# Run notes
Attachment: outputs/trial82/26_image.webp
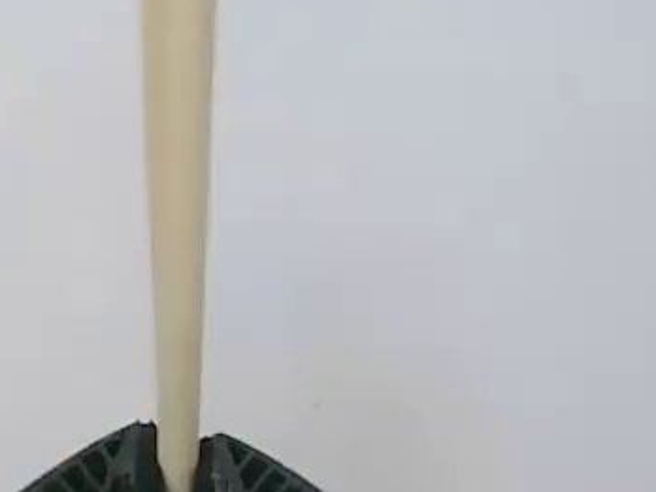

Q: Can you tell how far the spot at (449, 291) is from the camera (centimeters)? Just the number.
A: 41.0
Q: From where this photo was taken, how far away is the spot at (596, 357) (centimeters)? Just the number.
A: 43.5
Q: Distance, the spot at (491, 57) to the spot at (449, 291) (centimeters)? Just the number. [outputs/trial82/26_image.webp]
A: 10.9
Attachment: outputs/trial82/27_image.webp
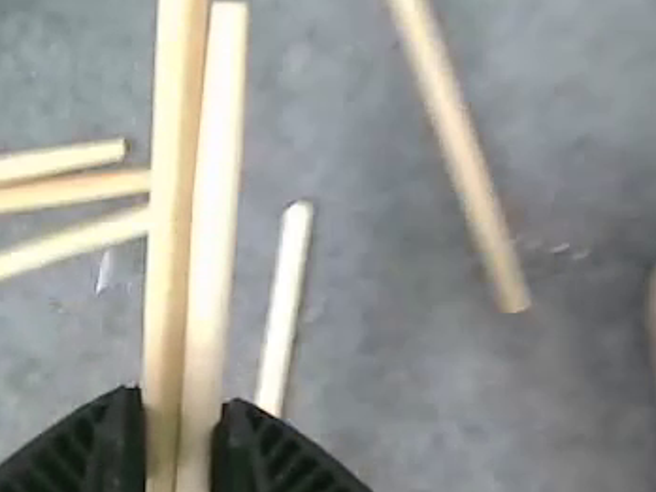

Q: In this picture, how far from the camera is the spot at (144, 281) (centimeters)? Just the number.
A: 20.2
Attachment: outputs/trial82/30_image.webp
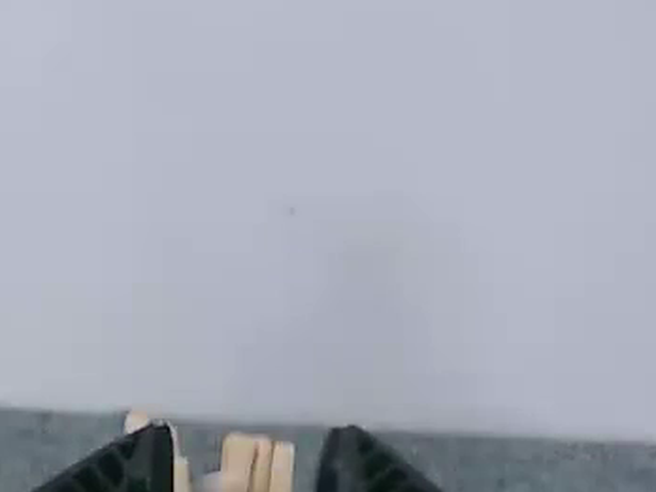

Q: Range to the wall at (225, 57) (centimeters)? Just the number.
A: 34.3
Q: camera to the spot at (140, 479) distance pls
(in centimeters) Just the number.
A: 11.2
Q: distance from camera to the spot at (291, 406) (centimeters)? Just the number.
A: 45.7
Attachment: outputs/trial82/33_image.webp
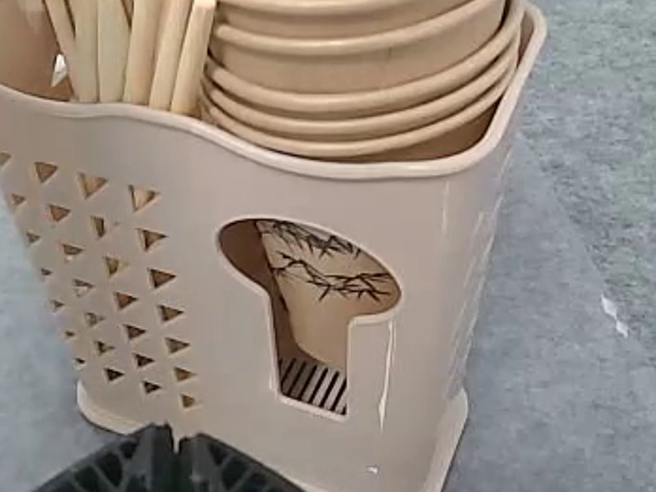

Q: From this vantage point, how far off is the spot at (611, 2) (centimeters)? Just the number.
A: 54.6
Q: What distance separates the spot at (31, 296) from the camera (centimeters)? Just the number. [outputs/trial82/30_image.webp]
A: 39.6
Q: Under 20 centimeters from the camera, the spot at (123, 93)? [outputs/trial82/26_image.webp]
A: Nope.
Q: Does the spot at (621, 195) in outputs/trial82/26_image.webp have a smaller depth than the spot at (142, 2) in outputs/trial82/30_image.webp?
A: Nope.
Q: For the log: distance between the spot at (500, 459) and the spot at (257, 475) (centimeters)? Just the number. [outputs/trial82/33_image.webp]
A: 21.8
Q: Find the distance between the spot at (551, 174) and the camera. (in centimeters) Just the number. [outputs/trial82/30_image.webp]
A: 39.7
